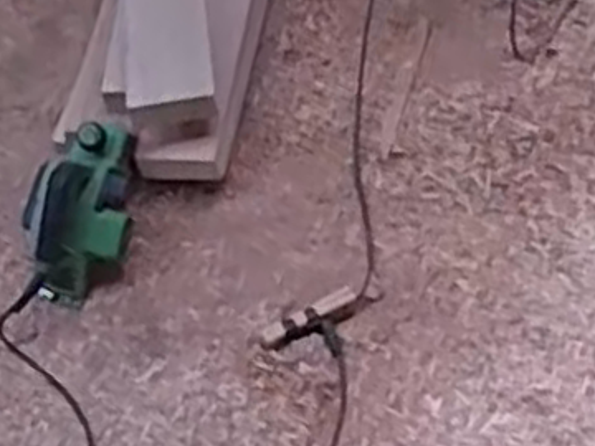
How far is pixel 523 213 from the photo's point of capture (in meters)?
1.637

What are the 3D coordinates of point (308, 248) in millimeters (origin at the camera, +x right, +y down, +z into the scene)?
(15, 37, 1708)

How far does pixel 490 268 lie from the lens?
1630 millimetres

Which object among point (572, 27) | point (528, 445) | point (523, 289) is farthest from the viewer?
point (572, 27)

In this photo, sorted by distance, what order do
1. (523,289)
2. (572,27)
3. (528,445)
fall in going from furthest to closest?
1. (572,27)
2. (523,289)
3. (528,445)

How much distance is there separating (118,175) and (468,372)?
1.812ft

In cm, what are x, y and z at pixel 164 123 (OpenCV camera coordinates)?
(-19.2, -14.5, 165.7)

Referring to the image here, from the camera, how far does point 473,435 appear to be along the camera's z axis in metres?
1.477

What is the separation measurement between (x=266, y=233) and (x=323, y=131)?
0.660ft

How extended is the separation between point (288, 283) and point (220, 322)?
0.379 feet

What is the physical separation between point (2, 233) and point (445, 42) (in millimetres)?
767

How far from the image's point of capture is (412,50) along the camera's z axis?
187.4 cm

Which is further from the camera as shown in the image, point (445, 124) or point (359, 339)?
point (445, 124)

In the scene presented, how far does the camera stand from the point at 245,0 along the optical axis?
1.842m

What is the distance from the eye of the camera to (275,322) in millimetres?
1617

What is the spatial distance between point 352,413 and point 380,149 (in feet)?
1.432

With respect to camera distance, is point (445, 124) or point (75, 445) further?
point (445, 124)

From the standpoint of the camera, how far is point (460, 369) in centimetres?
154.7

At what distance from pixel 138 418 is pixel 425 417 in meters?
0.383

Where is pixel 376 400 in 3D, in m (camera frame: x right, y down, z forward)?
(0.103, 0.234, 1.549)

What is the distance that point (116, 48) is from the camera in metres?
1.756

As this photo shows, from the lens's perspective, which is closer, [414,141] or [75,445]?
[75,445]

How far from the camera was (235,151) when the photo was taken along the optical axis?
1.809m
